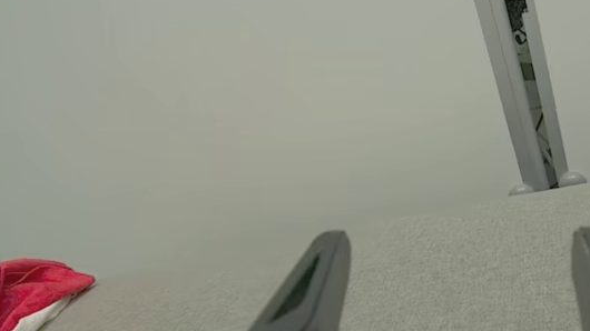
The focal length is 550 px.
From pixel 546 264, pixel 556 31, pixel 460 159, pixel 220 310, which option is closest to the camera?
pixel 546 264

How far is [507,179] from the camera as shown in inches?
28.31

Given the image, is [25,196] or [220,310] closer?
[220,310]

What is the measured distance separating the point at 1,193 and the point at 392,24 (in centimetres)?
73.3

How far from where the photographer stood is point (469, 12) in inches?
25.43

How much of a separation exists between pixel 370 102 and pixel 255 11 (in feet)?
0.611

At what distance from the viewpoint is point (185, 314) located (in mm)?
478

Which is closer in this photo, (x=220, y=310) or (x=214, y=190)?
(x=220, y=310)

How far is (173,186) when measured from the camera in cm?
93.4

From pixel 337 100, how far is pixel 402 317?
0.459m

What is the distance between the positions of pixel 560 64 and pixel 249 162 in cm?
46.4

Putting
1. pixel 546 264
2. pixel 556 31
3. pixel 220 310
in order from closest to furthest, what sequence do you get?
pixel 546 264 → pixel 220 310 → pixel 556 31

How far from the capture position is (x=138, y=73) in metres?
0.856

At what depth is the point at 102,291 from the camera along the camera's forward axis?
63.2 cm

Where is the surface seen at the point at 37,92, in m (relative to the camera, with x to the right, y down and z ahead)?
(-0.364, -0.108, 0.935)

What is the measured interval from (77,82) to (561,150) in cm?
69.2

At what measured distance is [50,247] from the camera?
109.5 centimetres

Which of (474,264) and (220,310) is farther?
(220,310)

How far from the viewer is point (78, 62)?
882mm

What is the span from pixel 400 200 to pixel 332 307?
716 millimetres

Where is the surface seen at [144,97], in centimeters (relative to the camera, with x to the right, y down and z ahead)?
(-20.5, -9.8, 87.3)

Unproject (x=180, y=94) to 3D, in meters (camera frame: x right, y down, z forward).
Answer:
(-0.153, -0.100, 0.849)

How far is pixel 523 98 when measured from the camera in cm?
67.1
